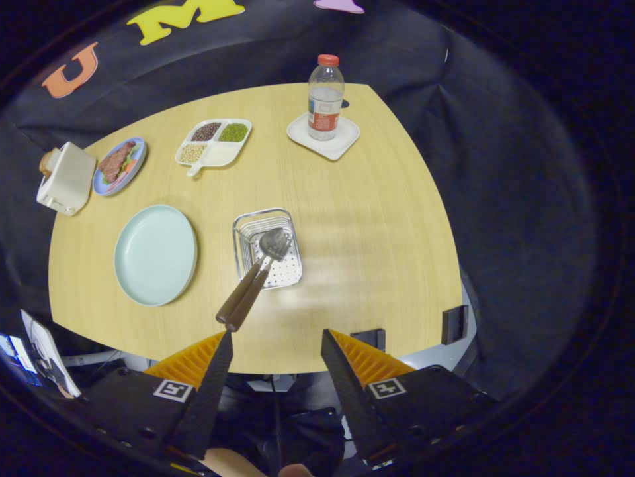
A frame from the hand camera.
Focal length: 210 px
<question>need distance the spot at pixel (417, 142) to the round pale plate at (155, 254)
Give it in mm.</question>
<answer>about 1153 mm</answer>
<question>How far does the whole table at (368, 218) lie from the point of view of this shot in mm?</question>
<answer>about 363 mm</answer>
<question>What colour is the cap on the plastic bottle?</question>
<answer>Red</answer>
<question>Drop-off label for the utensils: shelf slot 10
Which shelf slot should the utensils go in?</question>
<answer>The utensils should go in shelf slot 10.</answer>
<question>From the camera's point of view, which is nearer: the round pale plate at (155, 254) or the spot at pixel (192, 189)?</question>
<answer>the round pale plate at (155, 254)</answer>
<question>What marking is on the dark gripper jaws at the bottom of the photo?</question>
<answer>Black and white square markers</answer>
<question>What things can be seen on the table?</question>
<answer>There is a bottle on a white dish, a divided dish of small foods, a plate of food, a pale empty plate, a metal basket, utensils with brown handles and a white container-like object.</answer>
